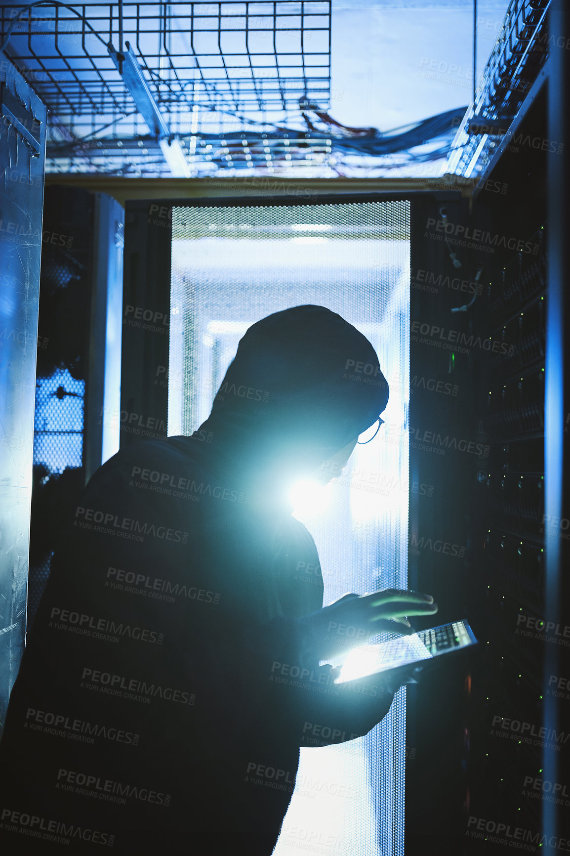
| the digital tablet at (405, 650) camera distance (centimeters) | 92 |
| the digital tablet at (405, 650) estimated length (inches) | 9 |
